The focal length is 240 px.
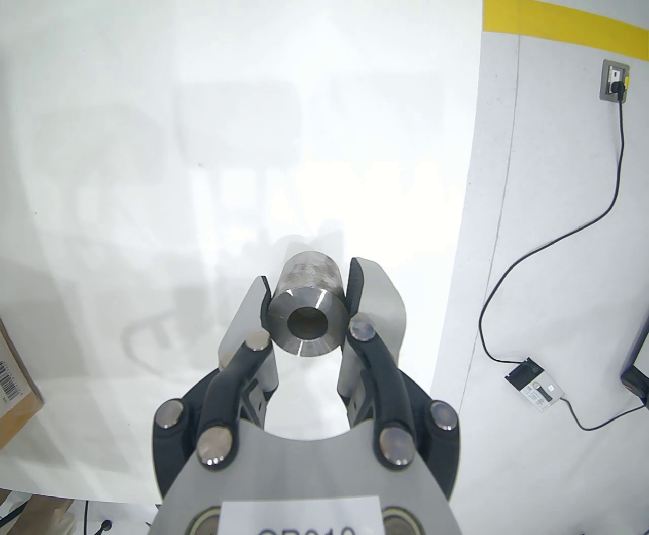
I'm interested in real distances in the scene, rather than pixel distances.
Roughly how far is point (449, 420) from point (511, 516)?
6.417 feet

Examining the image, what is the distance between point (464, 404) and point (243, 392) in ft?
3.747

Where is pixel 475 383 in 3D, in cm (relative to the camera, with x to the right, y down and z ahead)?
(61.2, 45.9, 90.1)

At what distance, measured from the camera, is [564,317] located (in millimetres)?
819

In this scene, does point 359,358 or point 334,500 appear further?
point 359,358

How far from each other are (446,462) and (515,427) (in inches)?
53.77

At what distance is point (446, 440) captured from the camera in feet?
0.208

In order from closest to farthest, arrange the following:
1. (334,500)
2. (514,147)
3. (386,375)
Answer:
(334,500), (386,375), (514,147)

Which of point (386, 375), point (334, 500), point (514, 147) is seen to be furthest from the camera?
point (514, 147)

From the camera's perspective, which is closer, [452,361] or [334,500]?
[334,500]

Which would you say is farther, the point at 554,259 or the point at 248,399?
the point at 554,259

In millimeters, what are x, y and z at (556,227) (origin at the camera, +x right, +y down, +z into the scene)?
(797, -119, 752)

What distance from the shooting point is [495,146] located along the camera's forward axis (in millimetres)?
670

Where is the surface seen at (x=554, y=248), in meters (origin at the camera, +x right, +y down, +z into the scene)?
(0.805, -0.049, 0.767)

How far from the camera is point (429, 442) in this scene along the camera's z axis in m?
0.064

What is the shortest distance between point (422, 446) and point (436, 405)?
1.2 cm

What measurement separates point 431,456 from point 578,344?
50.38 inches

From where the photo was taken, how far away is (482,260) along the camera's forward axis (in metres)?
0.763

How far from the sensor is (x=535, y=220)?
737mm

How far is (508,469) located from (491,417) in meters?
0.380

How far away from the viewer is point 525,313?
2.714ft

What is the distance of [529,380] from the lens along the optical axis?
0.826 meters

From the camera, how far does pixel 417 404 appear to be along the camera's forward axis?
7.1 centimetres
